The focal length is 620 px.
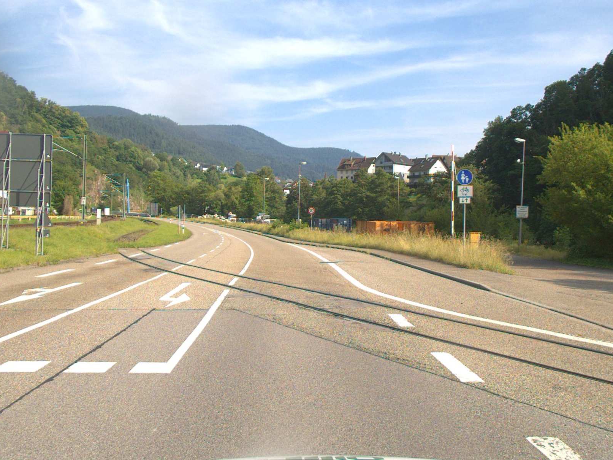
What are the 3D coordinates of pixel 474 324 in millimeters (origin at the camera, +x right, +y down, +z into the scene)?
(2612, 1391, 9618)

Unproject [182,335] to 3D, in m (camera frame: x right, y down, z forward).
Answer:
(-1.64, 1.33, 8.18)

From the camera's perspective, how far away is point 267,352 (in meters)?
7.14

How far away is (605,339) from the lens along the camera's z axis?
8.56 meters

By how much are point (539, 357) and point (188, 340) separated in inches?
167

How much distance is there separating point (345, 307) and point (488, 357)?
4459 millimetres

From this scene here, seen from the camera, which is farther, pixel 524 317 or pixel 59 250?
pixel 59 250

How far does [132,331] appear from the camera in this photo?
27.5 feet

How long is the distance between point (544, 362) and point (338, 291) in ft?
23.7

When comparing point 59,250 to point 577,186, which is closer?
point 59,250

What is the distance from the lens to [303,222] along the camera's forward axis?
2534 inches

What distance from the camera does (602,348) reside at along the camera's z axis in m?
7.90

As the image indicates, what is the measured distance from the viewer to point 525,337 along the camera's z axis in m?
8.58

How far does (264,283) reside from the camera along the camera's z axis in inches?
611

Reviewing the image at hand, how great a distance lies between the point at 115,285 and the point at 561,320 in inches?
403

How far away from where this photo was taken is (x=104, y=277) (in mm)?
17584

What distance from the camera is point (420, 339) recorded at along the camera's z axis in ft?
26.9

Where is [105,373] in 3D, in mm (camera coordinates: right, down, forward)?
(-1941, 1323, 5969)

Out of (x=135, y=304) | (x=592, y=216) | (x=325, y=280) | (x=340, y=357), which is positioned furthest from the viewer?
(x=592, y=216)

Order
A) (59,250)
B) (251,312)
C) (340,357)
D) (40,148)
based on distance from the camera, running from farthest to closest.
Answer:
(59,250), (40,148), (251,312), (340,357)

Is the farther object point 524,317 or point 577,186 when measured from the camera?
point 577,186

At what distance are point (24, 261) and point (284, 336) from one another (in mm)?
16604

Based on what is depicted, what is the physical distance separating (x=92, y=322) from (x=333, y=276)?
9700 millimetres
